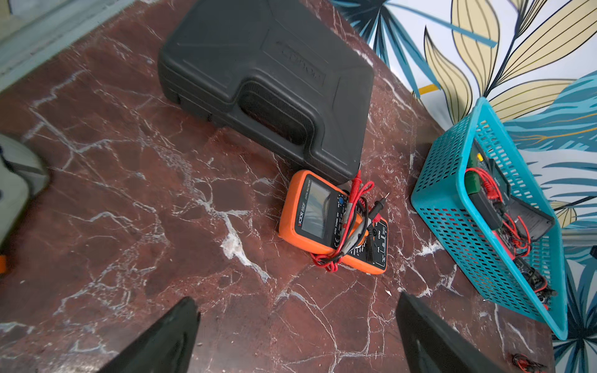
Looking at the black case at <256, 67> and the orange multimeter, the one lying closer to the gripper's fingertips is the orange multimeter.
Vertical direction of the black case at <256, 67> from the basket at <442, 204> in the frame: up
From the basket at <442, 204>, the jaws are off to the left as seen in the photo.
Against the basket at <442, 204>, in depth from the camera, the black case at <256, 67> is closer.
